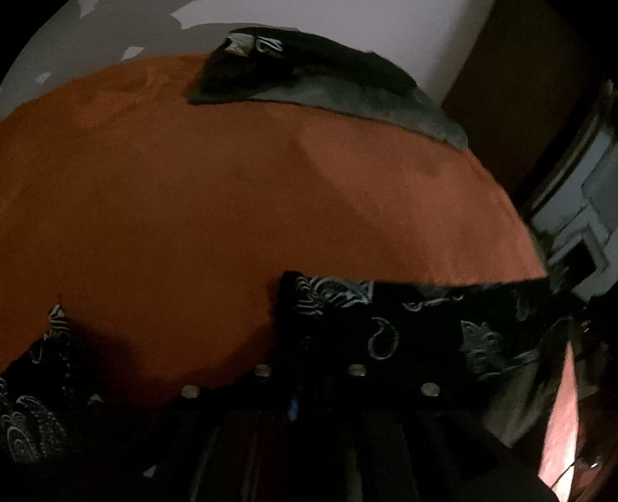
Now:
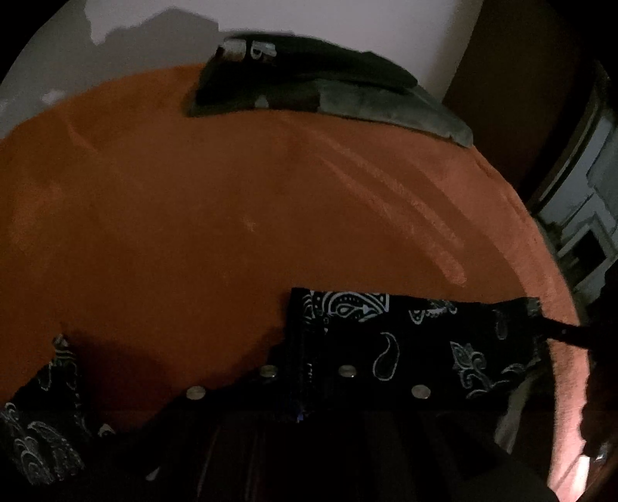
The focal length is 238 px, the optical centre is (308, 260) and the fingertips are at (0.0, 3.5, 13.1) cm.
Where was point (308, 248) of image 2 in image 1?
[302, 236]
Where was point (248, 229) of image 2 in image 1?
[245, 215]
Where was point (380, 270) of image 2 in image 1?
[372, 261]
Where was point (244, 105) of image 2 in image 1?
[247, 96]
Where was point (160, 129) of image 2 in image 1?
[163, 115]
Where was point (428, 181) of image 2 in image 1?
[421, 180]
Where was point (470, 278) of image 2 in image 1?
[458, 273]
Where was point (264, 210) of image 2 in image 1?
[262, 197]
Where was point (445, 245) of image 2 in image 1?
[435, 241]
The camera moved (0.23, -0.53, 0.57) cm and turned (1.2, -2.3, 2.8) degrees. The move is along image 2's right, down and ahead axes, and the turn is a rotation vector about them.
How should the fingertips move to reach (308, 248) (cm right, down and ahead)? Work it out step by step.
In image 1: (302, 236)
Lens distortion: small
Corrected for the turn = (302, 236) rotated by (-1.2, 2.3, -2.8) degrees = (311, 241)
Disparity in y = 241 - 248 = -7 px, too small to triangulate
Depth by eye: about 14.9 cm
Right of the camera = (x - centre x) * depth / focal length = (308 - 308) * 14.9 / 238 = 0.0 cm
Down from the camera = (y - centre y) * depth / focal length = (248 - 260) * 14.9 / 238 = -0.8 cm
Offset = (right, down, depth) - fingertips = (0.0, -0.8, 14.9) - (0.0, 3.5, 13.1) = (0.0, -4.3, 1.8) cm
Between the fingers? no
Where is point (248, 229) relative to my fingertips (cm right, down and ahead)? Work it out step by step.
In image 1: (245, 215)
Lens distortion: small
Corrected for the turn = (245, 215) rotated by (-1.2, 2.3, -2.8) degrees = (253, 223)
Disparity in y = 223 - 229 = -6 px, too small to triangulate
Depth by eye: about 14.9 cm
Right of the camera = (x - centre x) * depth / focal length = (248 - 308) * 14.9 / 238 = -3.8 cm
Down from the camera = (y - centre y) * depth / focal length = (229 - 260) * 14.9 / 238 = -1.9 cm
Offset = (right, down, depth) - fingertips = (-3.8, -1.9, 14.9) - (0.0, 3.5, 13.1) = (-3.8, -5.4, 1.8) cm
Between the fingers? no
